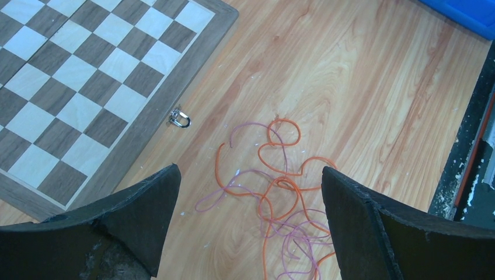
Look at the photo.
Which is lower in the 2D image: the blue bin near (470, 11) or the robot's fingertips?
the robot's fingertips

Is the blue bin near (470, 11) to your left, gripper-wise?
no

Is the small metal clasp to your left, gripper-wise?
yes

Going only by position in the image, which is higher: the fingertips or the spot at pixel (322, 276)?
the fingertips

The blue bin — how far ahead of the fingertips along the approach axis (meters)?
0.263 m

